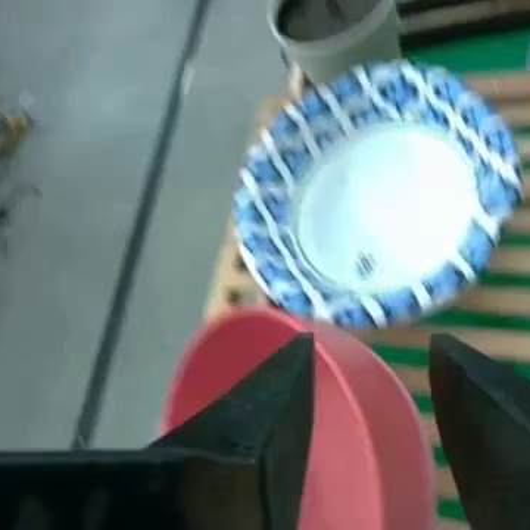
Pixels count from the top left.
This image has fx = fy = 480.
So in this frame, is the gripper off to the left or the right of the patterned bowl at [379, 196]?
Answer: left
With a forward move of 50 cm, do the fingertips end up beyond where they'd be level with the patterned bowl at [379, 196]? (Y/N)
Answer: Y
